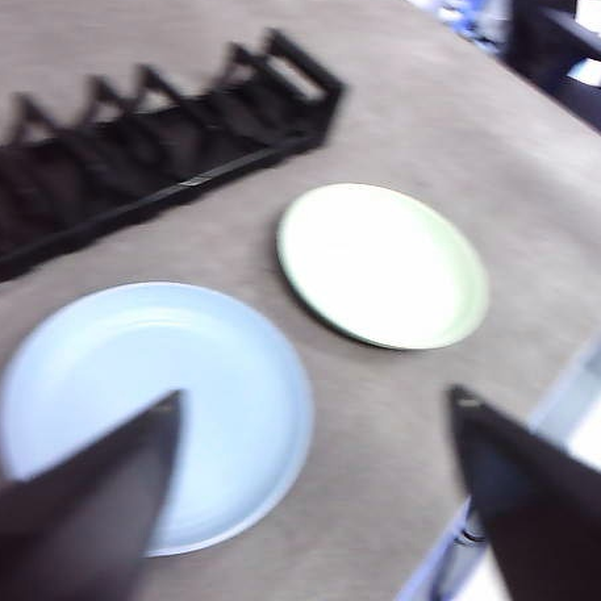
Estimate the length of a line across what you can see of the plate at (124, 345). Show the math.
True size: about 19.9 cm
Opposite edges: (29, 336), (292, 481)
Size in pixels = sqrt((292 - 29)^2 + (481 - 336)^2) = 300 px
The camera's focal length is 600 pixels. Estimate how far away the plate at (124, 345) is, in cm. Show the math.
Distance = focal length * true size / size in pixels = 600 * 19.9 / 300 = 39.8 cm
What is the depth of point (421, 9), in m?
0.989
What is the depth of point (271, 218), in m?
0.575
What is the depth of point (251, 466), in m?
0.406
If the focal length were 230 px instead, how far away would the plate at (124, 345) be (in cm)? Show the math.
Distance = focal length * true size / size in pixels = 230 * 19.9 / 300 = 15.3 cm
